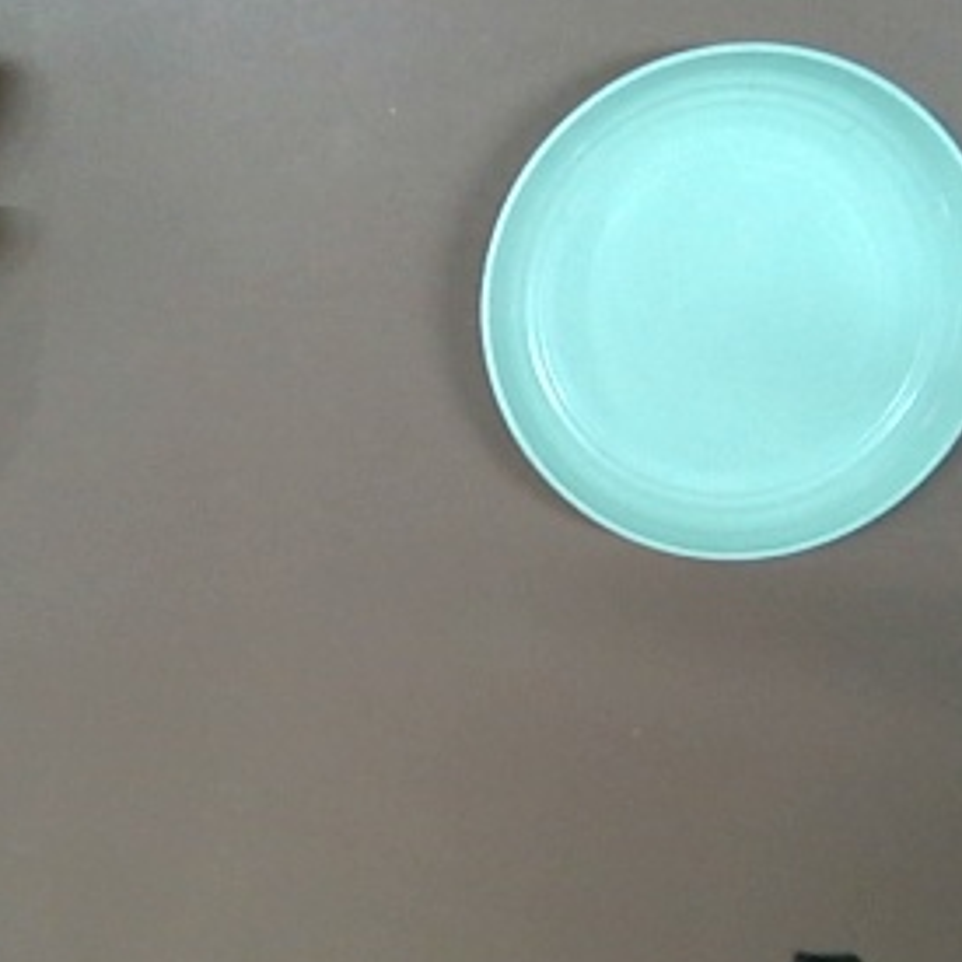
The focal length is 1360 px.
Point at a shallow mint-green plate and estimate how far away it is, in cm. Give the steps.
Location: (739, 288)
Edges: (743, 47), (743, 557)
Span in pixels = 557 − 47 = 510 px
True span ≈ 19.8 cm
Distance = focal length × true span ÷ span in pixels = 1360 × 19.8 ÷ 510 = 52.8 cm
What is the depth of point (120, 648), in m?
0.603
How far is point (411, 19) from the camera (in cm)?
52.4
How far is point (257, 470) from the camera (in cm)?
57.7
